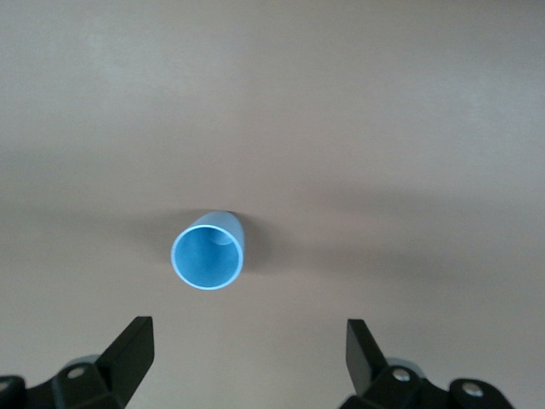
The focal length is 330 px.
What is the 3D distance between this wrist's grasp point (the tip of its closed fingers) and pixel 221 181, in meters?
0.306

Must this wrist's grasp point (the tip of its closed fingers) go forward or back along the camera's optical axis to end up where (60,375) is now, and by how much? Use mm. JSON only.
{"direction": "back", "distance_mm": 61}

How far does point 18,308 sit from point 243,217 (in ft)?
1.244

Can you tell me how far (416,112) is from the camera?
0.422 metres

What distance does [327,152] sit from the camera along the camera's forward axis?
0.437 meters

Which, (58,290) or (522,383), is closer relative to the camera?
(58,290)

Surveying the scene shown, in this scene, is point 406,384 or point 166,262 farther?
point 166,262

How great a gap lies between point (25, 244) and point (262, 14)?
0.459 m

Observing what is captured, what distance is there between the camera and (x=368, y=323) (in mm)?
501

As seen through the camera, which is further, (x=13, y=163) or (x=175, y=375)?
(x=175, y=375)

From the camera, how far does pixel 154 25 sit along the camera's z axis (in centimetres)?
40.0

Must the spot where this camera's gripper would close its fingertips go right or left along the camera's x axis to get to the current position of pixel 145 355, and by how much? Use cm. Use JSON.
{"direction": "left", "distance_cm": 4.5}

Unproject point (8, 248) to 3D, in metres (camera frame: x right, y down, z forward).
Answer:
(-0.388, 0.062, 0.476)

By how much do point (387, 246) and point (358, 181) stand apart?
0.347 ft

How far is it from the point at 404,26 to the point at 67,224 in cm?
51.9

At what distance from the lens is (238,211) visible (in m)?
0.460

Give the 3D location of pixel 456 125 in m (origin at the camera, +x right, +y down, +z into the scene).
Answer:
(0.237, -0.104, 0.426)

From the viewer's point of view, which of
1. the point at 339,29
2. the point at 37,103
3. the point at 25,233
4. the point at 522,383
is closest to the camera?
the point at 339,29

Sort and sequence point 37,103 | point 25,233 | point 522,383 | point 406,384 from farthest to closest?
1. point 522,383
2. point 25,233
3. point 37,103
4. point 406,384

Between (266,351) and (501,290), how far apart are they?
0.366 m

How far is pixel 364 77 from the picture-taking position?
0.412 meters

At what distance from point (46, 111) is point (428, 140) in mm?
503

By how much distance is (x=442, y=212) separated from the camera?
1.494 ft

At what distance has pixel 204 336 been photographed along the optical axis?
1.675 ft

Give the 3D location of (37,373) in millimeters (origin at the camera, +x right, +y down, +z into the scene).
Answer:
(-384, 272, 530)

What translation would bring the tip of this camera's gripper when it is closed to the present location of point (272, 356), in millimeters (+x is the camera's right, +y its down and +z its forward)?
(8, 178, 354)

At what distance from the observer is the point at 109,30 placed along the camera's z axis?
40.2 centimetres
